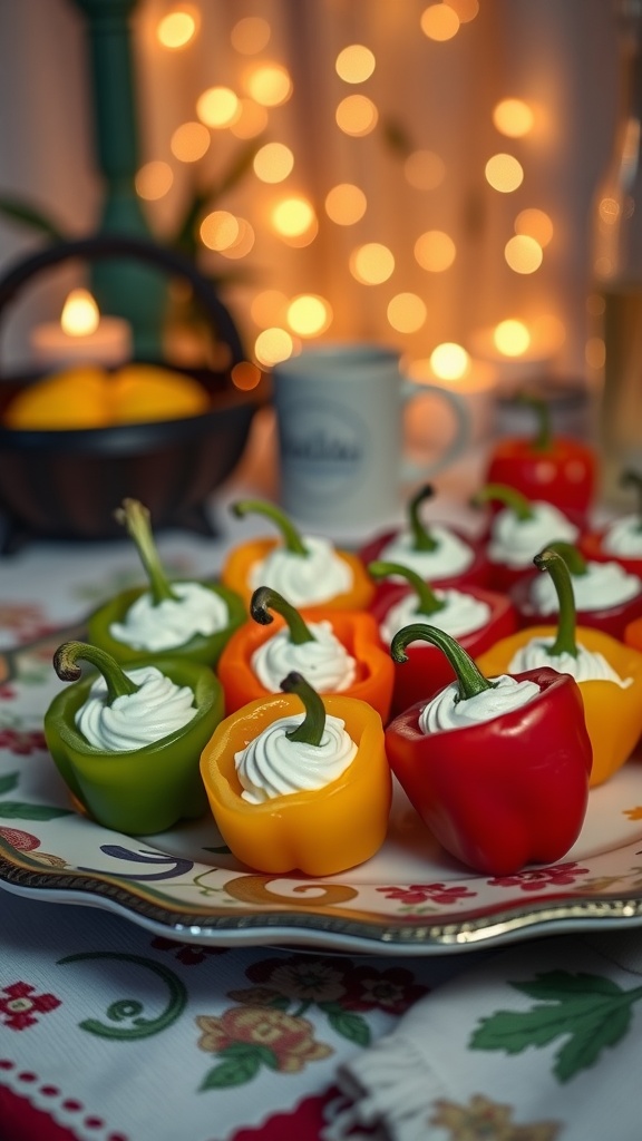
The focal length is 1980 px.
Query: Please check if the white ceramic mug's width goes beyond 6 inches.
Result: nope
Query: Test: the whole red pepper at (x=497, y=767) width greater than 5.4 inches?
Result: nope
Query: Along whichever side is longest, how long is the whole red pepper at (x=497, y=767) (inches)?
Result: 3.4 inches or so.
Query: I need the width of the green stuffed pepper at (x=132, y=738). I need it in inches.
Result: Something like 2.3 inches.
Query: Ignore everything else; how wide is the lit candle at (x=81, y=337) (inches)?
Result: Somewhere near 2.1 inches.
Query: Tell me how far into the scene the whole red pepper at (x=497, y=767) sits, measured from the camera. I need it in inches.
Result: The whole red pepper at (x=497, y=767) sits about 24.0 inches away.
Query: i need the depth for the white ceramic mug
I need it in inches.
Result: I'd say 37.1 inches.
